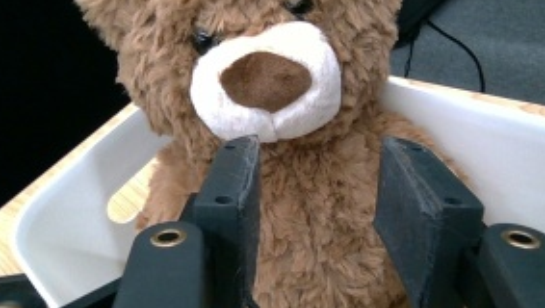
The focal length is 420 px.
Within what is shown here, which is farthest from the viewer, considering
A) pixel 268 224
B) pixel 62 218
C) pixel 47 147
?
pixel 47 147

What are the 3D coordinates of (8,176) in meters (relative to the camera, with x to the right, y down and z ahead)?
(-0.712, 0.060, 1.149)

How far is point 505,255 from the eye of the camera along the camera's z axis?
0.066 m

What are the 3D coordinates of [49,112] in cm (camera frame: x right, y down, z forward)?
(-60.4, -11.2, 115.0)

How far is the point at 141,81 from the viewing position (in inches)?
7.45

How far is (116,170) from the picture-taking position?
0.900 feet

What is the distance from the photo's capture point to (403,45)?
155.9cm

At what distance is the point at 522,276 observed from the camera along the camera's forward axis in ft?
0.201

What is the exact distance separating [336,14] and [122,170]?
0.178 meters

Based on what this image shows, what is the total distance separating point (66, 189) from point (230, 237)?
206 mm

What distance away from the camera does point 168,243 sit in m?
0.071

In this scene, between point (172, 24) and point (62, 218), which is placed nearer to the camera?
point (172, 24)

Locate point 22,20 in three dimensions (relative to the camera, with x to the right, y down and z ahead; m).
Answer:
(-0.581, -0.311, 0.988)

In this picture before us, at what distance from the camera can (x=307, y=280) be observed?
198mm

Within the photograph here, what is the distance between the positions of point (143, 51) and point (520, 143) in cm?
17.3

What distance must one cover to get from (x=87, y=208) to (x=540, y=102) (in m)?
1.287

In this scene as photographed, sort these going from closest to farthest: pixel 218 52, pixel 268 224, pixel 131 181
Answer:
pixel 218 52 → pixel 268 224 → pixel 131 181

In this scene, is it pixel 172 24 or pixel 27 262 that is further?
pixel 27 262

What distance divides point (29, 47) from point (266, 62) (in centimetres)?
108.0

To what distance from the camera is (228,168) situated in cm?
9.2

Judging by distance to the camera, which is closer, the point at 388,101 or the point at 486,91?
the point at 388,101

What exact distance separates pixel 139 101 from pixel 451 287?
163 mm

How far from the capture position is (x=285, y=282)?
0.198 meters
